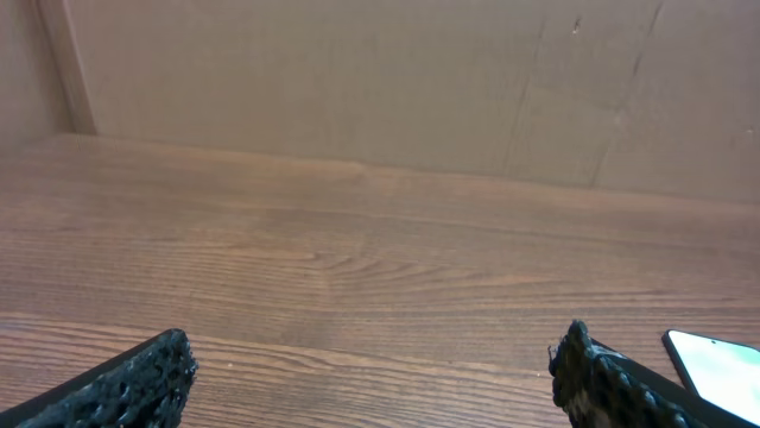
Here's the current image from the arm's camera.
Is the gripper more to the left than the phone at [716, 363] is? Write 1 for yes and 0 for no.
1
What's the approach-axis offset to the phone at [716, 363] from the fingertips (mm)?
154 mm along the approach axis.
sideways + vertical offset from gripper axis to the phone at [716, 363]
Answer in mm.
You'd move 271 mm to the right and 171 mm down.
